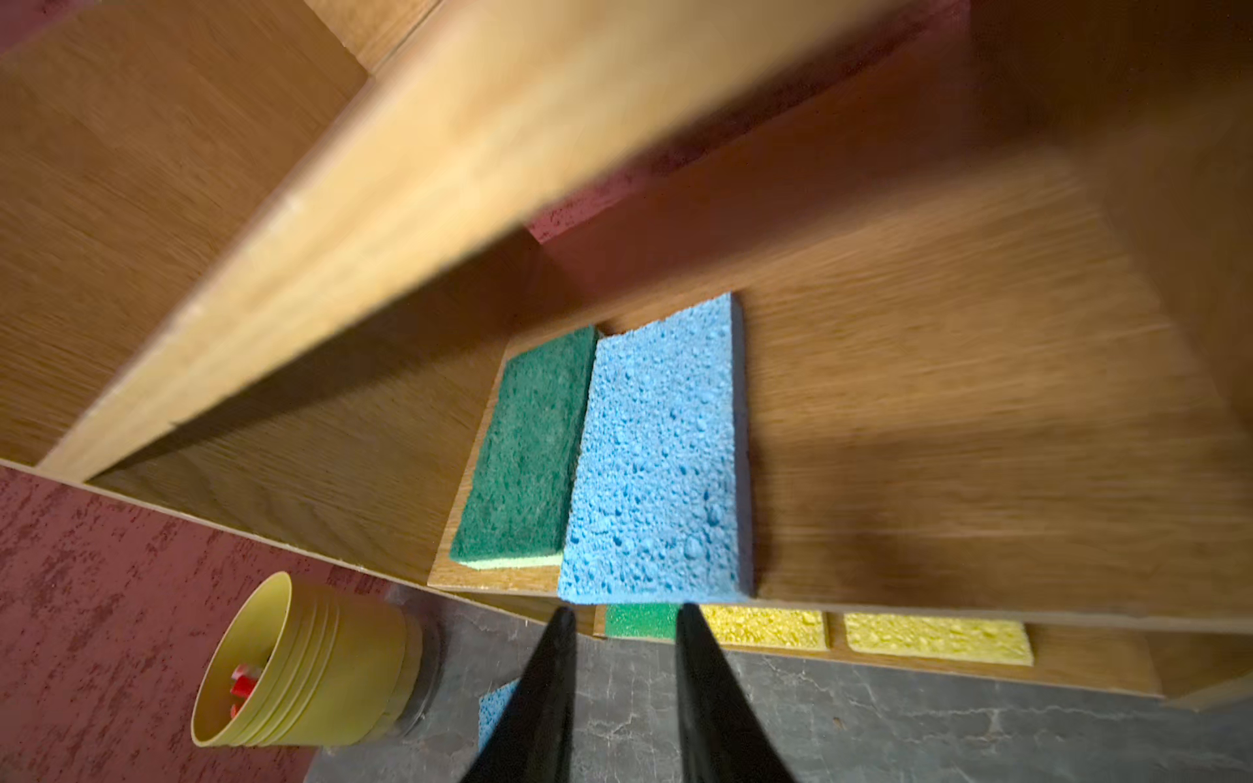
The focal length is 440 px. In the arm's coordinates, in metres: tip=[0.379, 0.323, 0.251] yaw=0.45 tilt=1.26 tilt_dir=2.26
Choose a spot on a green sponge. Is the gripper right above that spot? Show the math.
Green sponge: at (511, 534)
Spot straight below the gripper: (869, 726)
Error right in the picture ≈ -0.088 m
Error up in the picture ≈ 0.058 m
Picture right, in the arm's axes = (cos(yaw), sin(yaw)) = (cos(0.45), sin(0.45)) = (0.900, 0.435)
Picture up, in the arm's axes = (-sin(yaw), cos(yaw)) = (-0.435, 0.900)
Move = error right × picture right + error up × picture up = -0.088 × (0.900, 0.435) + 0.058 × (-0.435, 0.900) = (-0.104, 0.014) m
New position = tip + move = (0.379, 0.323) + (-0.104, 0.014) = (0.275, 0.337) m
Length of the move = √((-0.104)² + 0.014²) = 0.105 m
Lined up (within 0.02 m)? 0.105 ≥ 0.02, so no
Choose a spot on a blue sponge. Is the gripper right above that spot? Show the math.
Blue sponge: at (658, 534)
Spot straight below the gripper: (869, 726)
Error right in the picture ≈ -0.017 m
Error up in the picture ≈ 0.043 m
Picture right, in the arm's axes = (cos(yaw), sin(yaw)) = (cos(0.45), sin(0.45)) = (0.900, 0.435)
Picture up, in the arm's axes = (-sin(yaw), cos(yaw)) = (-0.435, 0.900)
Move = error right × picture right + error up × picture up = -0.017 × (0.900, 0.435) + 0.043 × (-0.435, 0.900) = (-0.034, 0.031) m
New position = tip + move = (0.379, 0.323) + (-0.034, 0.031) = (0.345, 0.354) m
Length of the move = √((-0.034)² + 0.031²) = 0.046 m
Lined up (within 0.02 m)? 0.046 ≥ 0.02, so no
